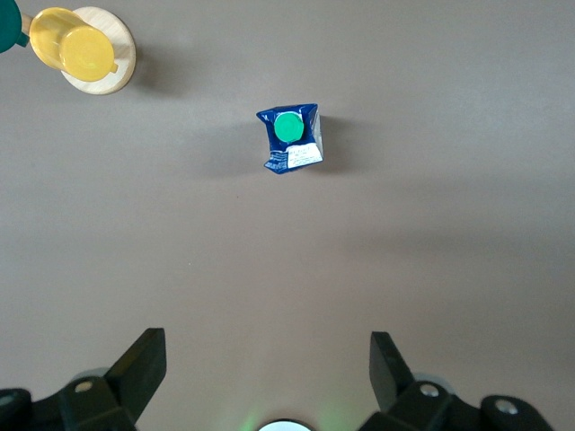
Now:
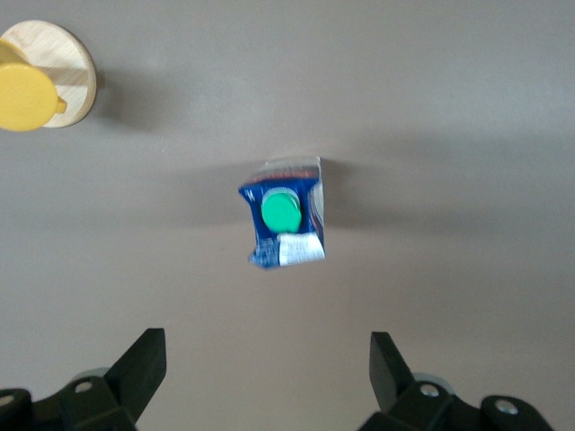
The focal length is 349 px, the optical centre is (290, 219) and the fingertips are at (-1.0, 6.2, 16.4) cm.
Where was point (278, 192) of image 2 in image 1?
[287, 113]
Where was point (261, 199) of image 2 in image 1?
[274, 120]
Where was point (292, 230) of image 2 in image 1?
[297, 138]
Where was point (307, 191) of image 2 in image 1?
[308, 112]
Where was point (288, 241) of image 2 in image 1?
[295, 151]
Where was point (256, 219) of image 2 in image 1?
[270, 134]
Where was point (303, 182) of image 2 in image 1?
[305, 106]
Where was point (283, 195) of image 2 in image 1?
[290, 114]
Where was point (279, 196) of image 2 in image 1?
[288, 114]
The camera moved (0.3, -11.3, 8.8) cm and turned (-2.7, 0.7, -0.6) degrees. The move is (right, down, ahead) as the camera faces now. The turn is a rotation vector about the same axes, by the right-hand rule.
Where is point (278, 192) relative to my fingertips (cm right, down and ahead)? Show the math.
Same point in image 1: (287, 113)
Lens distortion: small
With the camera's turn undone = (287, 113) rotated by (2.7, -0.7, 0.6) degrees = (284, 95)
Shift in y = 95 - 192 = -97 px
Pixels from centre = 95 - 219 = -124 px
Depth = (focal length * move down - pixels from centre * move ahead) / shift = (349 * (-11.3) - (-124) * 8.8) / (-97) = (-3943.7 - (-1091.2)) / (-97) = -2852.5 / (-97) = 29.4 cm
Right of the camera = (x - centre x) * depth / focal length = (278 - 290) * 29.4 / 349 = -1.0 cm
Down from the camera = (y - centre y) * depth / focal length = (192 - 219) * 29.4 / 349 = -2.3 cm
Offset = (right, down, depth) - fingertips = (-1.0, -2.3, 29.4) - (-1.0, 6.2, 16.4) = (0.0, -8.5, 13.0) cm
Between the fingers? no
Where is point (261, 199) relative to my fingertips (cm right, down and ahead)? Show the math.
Same point in image 1: (274, 120)
Lens distortion: small
With the camera's turn undone = (274, 120) rotated by (2.7, -0.7, 0.6) degrees = (271, 102)
Shift in y = 102 - 199 = -97 px
Pixels from centre = 102 - 219 = -117 px
Depth = (focal length * move down - pixels from centre * move ahead) / shift = (349 * (-11.3) - (-117) * 8.8) / (-97) = (-3943.7 - (-1029.6)) / (-97) = -2914.1 / (-97) = 30.0 cm
Right of the camera = (x - centre x) * depth / focal length = (261 - 290) * 30.0 / 349 = -2.5 cm
Down from the camera = (y - centre y) * depth / focal length = (199 - 219) * 30.0 / 349 = -1.7 cm
Offset = (right, down, depth) - fingertips = (-2.5, -1.7, 30.0) - (-1.0, 6.2, 16.4) = (-1.5, -7.9, 13.6) cm
Between the fingers? no
